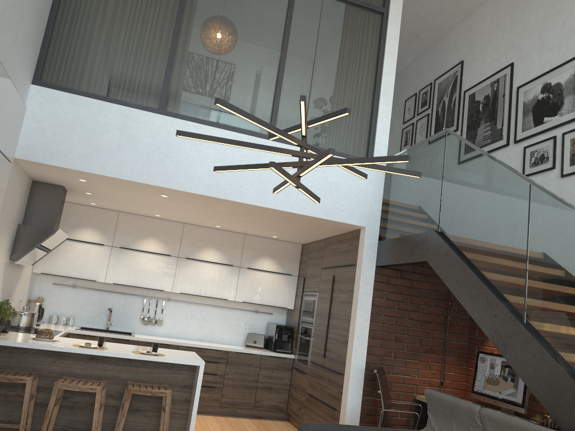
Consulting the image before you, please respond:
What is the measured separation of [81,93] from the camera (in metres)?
4.66

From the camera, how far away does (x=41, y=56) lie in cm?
460

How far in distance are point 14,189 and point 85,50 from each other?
4.85 feet

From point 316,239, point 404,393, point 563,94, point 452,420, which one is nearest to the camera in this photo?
point 452,420

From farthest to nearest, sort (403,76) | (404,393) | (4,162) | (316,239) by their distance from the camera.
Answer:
(403,76), (316,239), (404,393), (4,162)

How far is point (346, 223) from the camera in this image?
5.27m

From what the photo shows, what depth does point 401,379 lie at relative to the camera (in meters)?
5.18

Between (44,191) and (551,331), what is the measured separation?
488cm

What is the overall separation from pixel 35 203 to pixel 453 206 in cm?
420

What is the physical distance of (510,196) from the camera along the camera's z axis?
140 inches

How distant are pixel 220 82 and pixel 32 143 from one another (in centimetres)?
187

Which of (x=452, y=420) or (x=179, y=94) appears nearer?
(x=452, y=420)

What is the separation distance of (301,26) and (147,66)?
1744mm

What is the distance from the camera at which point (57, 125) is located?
4.53m

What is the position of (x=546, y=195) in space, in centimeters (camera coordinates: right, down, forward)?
(169, -13, 324)

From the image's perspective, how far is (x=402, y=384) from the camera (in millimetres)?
5186

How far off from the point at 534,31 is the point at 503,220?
2924 millimetres

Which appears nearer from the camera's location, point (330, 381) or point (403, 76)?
point (330, 381)

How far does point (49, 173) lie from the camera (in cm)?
484

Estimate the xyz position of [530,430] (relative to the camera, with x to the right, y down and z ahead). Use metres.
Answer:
(1.35, 1.20, 2.77)

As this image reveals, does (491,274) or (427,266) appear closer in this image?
(491,274)

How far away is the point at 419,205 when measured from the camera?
4.74m

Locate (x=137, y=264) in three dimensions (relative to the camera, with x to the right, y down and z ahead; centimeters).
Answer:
(-197, 64, 656)
